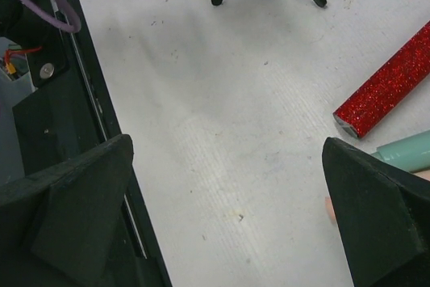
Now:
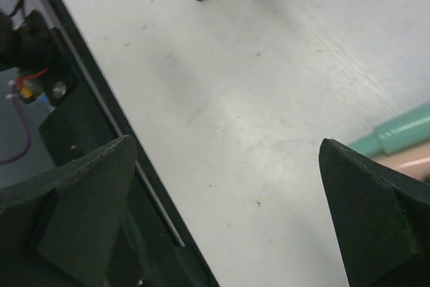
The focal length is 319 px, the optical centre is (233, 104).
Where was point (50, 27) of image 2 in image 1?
[55, 10]
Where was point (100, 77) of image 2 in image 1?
[95, 64]
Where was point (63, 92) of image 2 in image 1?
[50, 74]
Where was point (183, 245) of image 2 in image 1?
[145, 257]
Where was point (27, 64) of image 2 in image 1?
[21, 38]
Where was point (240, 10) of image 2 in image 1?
[253, 20]
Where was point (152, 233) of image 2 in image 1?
[114, 237]
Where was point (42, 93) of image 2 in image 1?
[27, 73]
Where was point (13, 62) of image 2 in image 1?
[6, 31]
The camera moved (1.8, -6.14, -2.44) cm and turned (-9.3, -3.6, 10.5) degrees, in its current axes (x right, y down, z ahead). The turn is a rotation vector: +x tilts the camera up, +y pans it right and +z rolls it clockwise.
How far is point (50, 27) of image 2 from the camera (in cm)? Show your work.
Same point in image 1: (55, 10)
Lens distortion: small
With the camera's turn undone = (55, 10) rotated by (9.3, 3.6, -10.5) degrees = (53, -11)
Parallax in y = -11 − 27 = -38 px
Pixels from centre = -11 − 104 = -115 px
Depth = (focal length × move down − pixels from centre × move ahead) ÷ parallax = (319 × (-6.14) − (-115) × (-2.44)) ÷ (-38) = (-1958.66 − 280.6) ÷ (-38) = -2239.26 ÷ (-38) = 58.9 cm
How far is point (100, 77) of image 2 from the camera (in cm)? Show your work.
Same point in image 1: (95, 64)
Lens distortion: small
With the camera's turn undone = (95, 64) rotated by (9.3, 3.6, -10.5) degrees = (105, 36)
Parallax in y = 36 − 77 = -41 px
Pixels from centre = 36 − 104 = -68 px
Depth = (focal length × move down − pixels from centre × move ahead) ÷ parallax = (319 × (-6.14) − (-68) × (-2.44)) ÷ (-41) = (-1958.66 − 165.92) ÷ (-41) = -2124.58 ÷ (-41) = 51.8 cm
